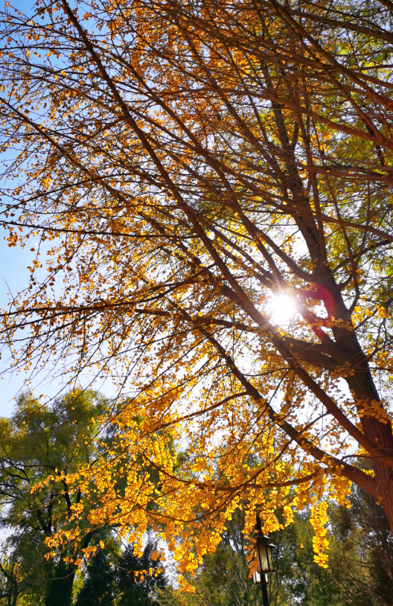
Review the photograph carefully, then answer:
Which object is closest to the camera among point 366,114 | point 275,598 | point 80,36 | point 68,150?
point 366,114

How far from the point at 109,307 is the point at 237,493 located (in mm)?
2452

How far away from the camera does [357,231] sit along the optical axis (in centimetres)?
590

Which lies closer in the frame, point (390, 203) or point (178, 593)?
point (390, 203)

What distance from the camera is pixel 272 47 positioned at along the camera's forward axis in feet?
9.11

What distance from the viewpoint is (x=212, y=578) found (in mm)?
14398

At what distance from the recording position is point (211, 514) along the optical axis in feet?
16.1

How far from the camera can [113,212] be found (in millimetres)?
4761

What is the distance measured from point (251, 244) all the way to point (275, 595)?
37.4ft

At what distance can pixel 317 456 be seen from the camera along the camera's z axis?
470cm

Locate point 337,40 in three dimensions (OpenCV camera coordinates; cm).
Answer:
(131, -244, 423)

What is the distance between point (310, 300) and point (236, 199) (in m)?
1.94

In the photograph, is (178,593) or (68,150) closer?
(68,150)

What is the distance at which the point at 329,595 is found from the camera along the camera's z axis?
51.1 feet

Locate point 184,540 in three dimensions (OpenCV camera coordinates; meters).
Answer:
(-0.13, 2.67, 5.29)

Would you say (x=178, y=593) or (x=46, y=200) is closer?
(x=46, y=200)

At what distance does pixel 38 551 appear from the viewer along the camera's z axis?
14848 mm

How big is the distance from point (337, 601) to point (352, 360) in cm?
1322

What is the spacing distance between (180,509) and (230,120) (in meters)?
4.49

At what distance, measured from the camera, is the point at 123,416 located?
528 cm

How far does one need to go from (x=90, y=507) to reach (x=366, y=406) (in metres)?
10.8

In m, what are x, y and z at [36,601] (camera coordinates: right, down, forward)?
(-5.28, 9.80, 15.40)

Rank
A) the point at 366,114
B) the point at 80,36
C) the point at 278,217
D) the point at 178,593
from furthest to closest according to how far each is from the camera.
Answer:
the point at 178,593 → the point at 278,217 → the point at 80,36 → the point at 366,114
